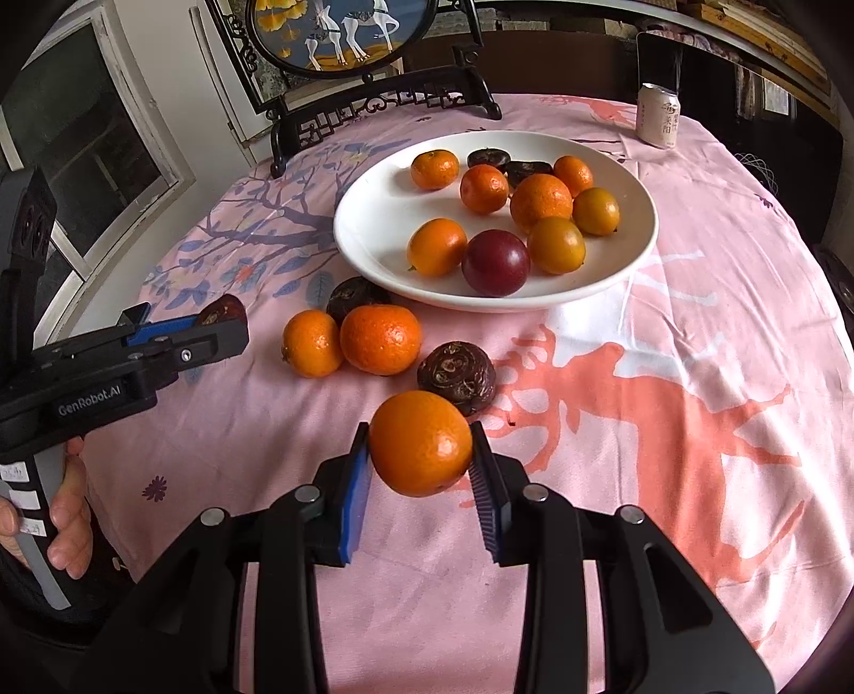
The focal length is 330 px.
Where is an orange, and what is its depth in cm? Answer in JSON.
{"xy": [419, 437], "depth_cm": 9.9}
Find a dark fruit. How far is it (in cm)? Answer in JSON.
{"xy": [458, 372], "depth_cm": 15.9}
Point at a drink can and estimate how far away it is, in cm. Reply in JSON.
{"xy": [656, 136], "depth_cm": 29.1}
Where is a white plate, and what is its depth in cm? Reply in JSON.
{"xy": [384, 208], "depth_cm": 27.5}
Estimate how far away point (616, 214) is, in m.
0.190
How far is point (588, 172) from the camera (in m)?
0.219
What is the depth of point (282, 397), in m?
0.197
